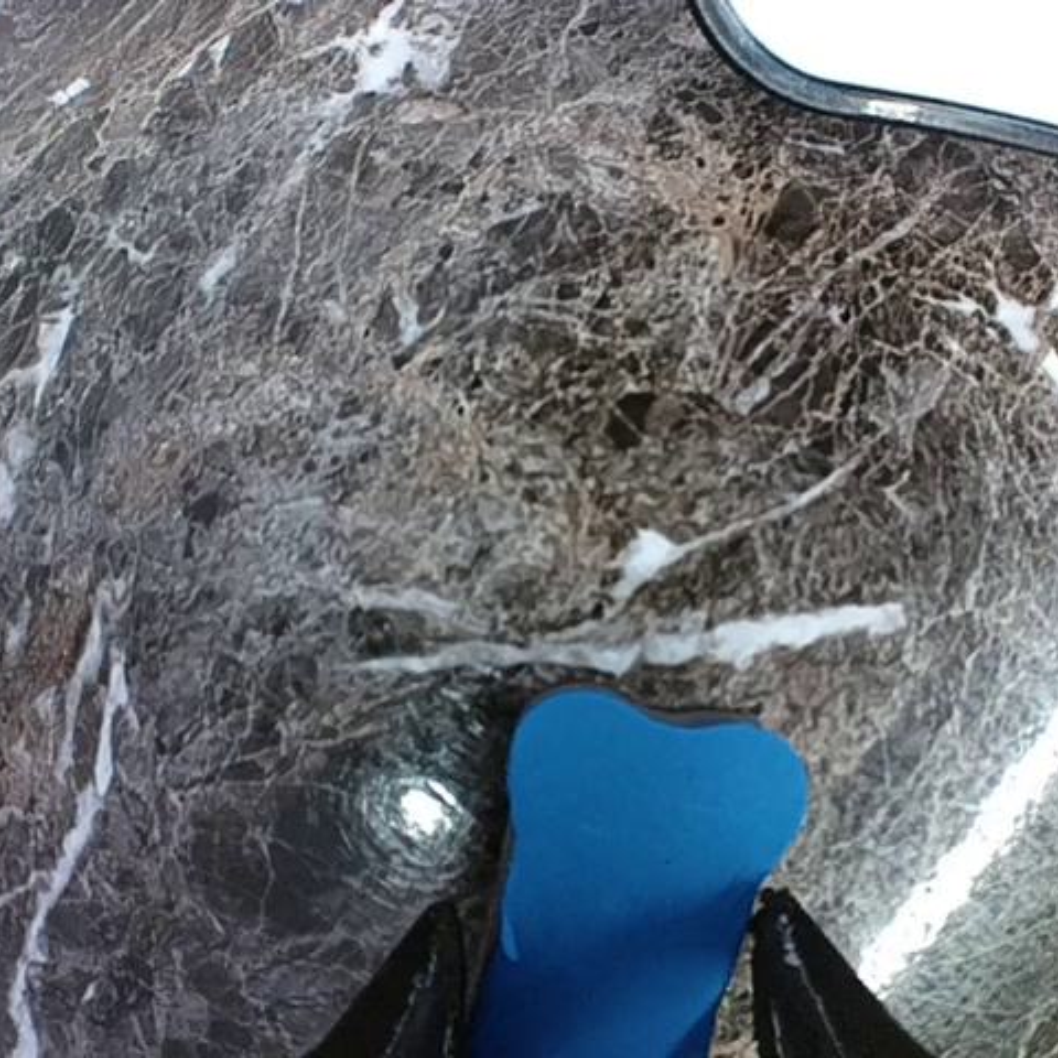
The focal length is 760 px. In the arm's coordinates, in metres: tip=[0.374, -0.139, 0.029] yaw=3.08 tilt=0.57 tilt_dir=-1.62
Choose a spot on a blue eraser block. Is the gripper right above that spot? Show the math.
Blue eraser block: at (653, 825)
Going straight down, the gripper lands at: (612, 932)
Gap right in the image: about 0.005 m
Gap up in the image: about 0.017 m
Image right, in the arm's axes = (cos(yaw), sin(yaw)) = (cos(3.08), sin(3.08)) = (-0.998, 0.062)
Image up, in the arm's axes = (-sin(yaw), cos(yaw)) = (-0.062, -0.998)
Move = gap right * image right + gap up * image up = 0.005 * (-0.998, 0.062) + 0.017 * (-0.062, -0.998) = (-0.006, -0.017) m
Goal = tip + move = (0.374, -0.139) + (-0.006, -0.017) = (0.368, -0.156) m
Length of the move = sqrt((-0.006)^2 + (-0.017)^2) = 0.018 m
Lined up (within 0.02 m)? 0.018 < 0.02, so yes
